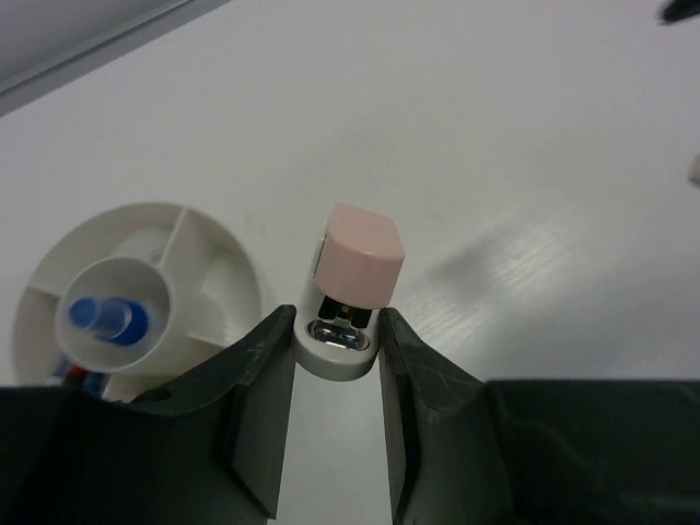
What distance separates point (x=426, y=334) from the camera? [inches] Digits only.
13.0
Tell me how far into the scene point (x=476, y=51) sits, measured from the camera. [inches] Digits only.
15.7
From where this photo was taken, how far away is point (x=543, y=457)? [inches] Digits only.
1.2
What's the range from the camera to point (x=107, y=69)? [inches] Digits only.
15.6
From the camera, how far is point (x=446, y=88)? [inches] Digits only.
15.3
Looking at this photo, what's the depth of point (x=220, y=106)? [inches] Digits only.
15.1
